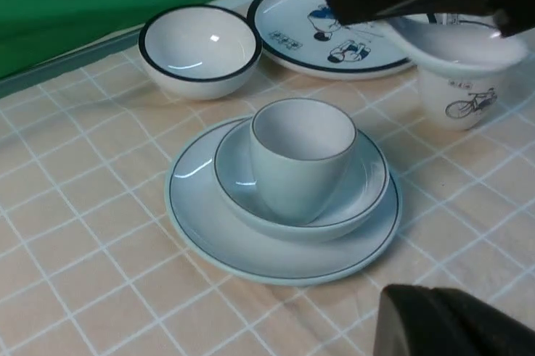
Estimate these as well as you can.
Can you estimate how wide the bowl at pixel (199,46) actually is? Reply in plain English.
Best guess: 10.8 cm.
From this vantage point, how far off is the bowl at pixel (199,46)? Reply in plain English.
Estimated at 63.0 cm.
